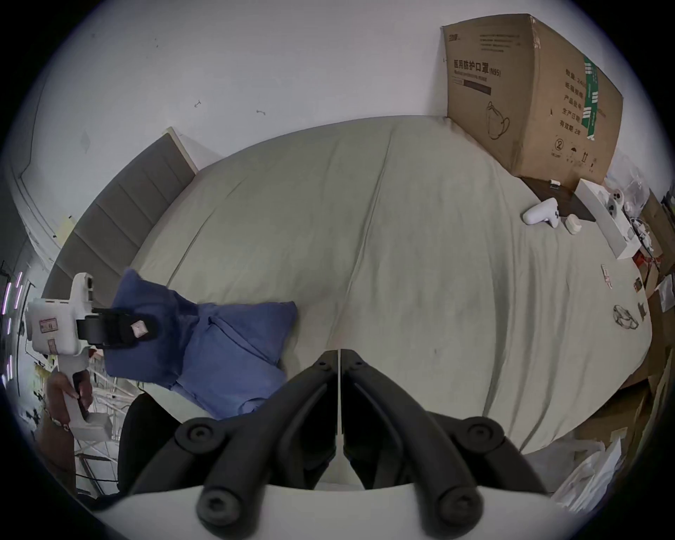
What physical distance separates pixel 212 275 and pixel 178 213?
0.57m

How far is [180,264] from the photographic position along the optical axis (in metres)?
0.44

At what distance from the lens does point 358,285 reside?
29.5 cm

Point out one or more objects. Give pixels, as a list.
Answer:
- white controller (543, 217)

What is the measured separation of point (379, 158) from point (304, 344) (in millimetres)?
513

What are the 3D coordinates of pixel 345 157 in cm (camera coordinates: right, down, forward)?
(2.4, -33.9, 54.0)

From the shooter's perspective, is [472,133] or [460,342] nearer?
[460,342]

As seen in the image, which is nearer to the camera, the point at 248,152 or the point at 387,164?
the point at 387,164

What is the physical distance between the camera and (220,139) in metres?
0.88

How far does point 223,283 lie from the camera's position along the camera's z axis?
14.18 inches

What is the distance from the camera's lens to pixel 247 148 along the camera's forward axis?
90.9 centimetres

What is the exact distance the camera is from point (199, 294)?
35.9cm

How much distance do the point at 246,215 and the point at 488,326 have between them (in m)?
0.56

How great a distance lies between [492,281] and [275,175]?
0.63 meters

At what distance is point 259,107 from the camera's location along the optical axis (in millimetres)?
749

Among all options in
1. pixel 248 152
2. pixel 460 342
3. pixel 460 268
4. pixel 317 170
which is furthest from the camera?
pixel 248 152

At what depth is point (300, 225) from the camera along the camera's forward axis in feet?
1.31

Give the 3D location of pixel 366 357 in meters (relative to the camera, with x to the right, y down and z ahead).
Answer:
(0.037, 0.110, 0.235)
